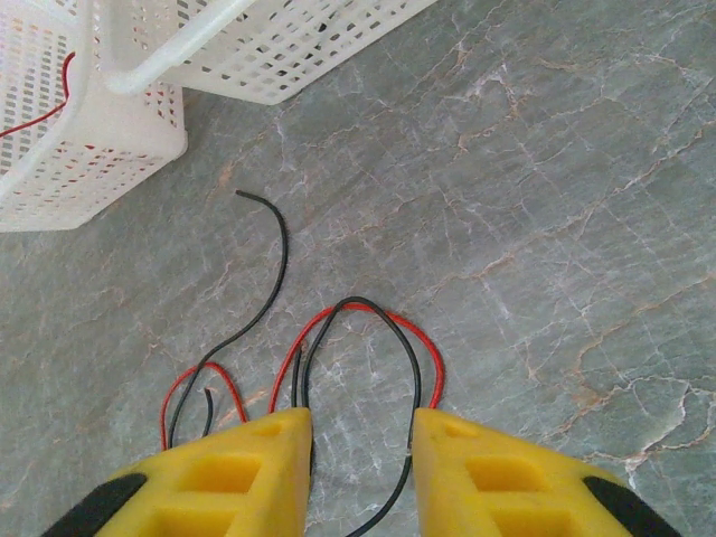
With respect to the fingers, the basket at (x=68, y=165) is located on the left.
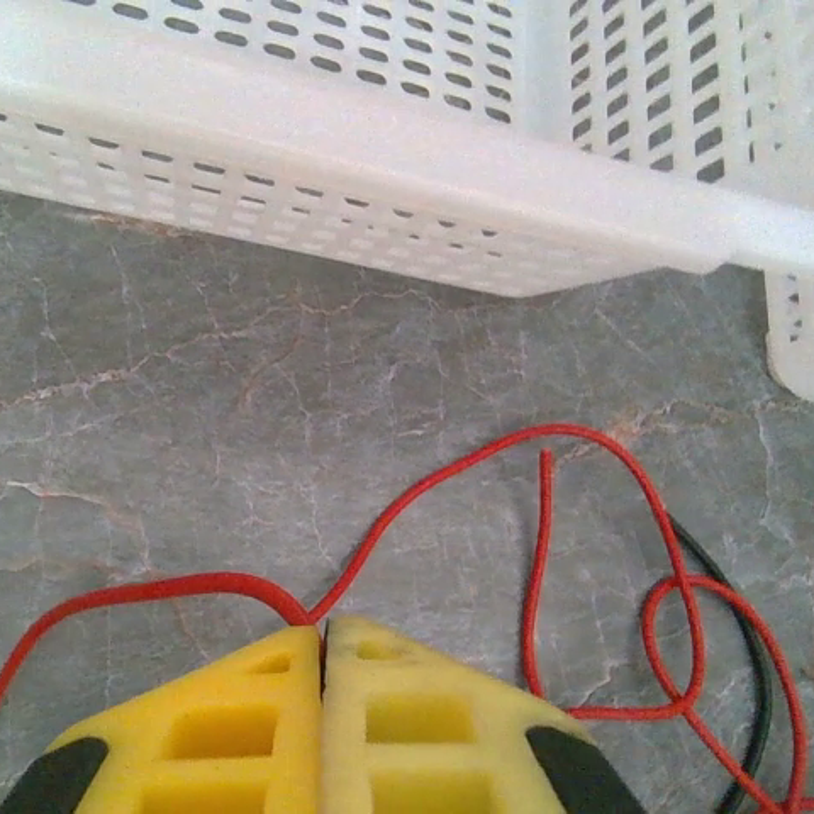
With respect to the fingers, the basket at (x=509, y=148) is located on the right.
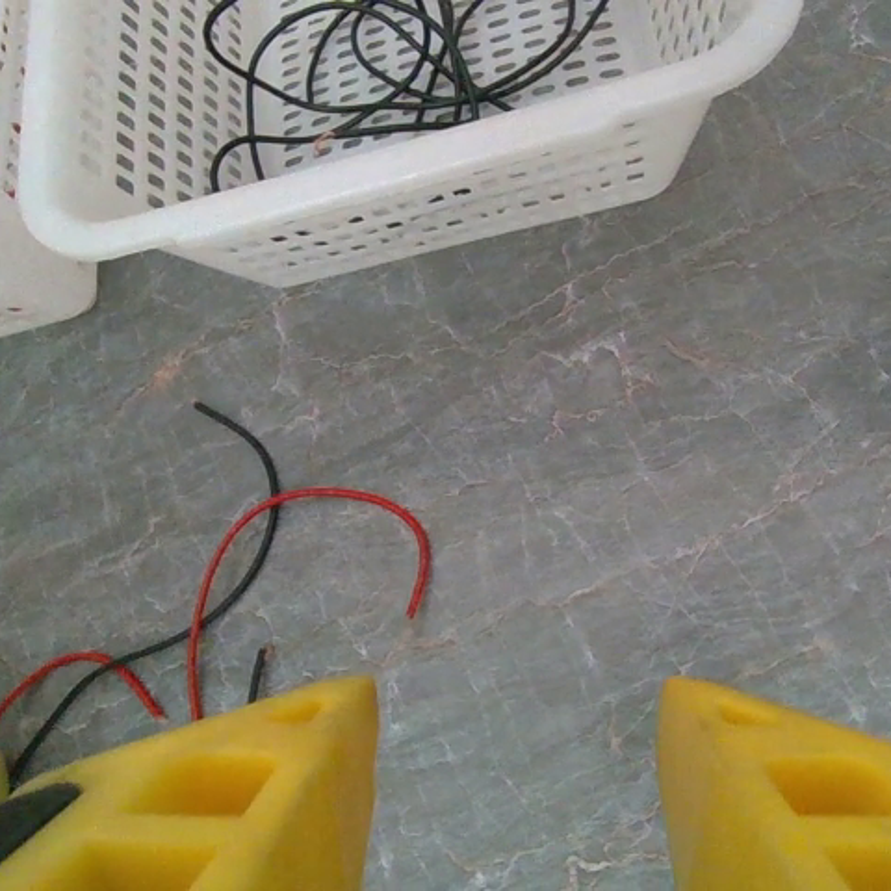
With respect to the fingers, the basket at (x=129, y=110) is located on the left.
